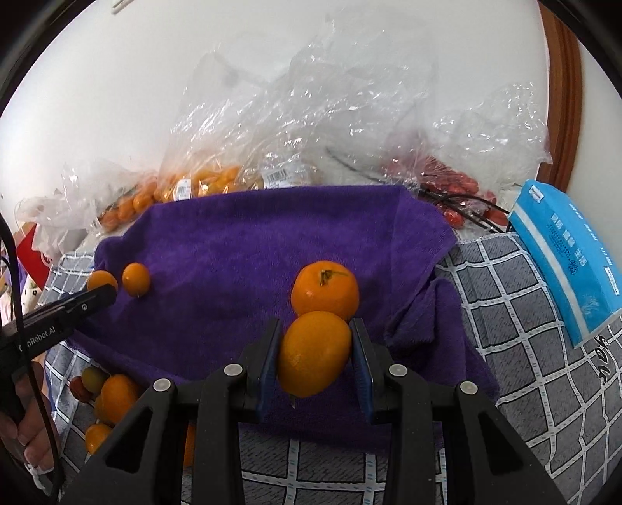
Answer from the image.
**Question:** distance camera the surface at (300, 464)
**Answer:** 9.7 centimeters

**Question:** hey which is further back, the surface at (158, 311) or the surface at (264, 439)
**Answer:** The surface at (158, 311)

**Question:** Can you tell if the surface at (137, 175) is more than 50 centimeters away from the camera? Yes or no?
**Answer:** No

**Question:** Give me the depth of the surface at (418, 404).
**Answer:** 5.7 centimeters

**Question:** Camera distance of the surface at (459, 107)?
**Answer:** 26.6 centimeters

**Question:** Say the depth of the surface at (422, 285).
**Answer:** 14.2 centimeters

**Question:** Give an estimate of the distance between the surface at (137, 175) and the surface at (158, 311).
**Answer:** 29.6 centimeters

